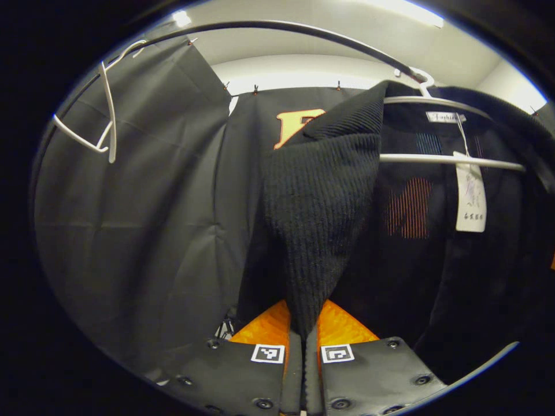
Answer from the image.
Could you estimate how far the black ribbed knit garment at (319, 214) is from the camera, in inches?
4.1
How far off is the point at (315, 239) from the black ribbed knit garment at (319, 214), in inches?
0.7
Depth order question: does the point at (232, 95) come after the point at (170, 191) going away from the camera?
Yes.
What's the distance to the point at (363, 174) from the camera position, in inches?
4.4
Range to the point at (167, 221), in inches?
28.7
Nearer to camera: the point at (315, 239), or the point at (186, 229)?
point at (315, 239)
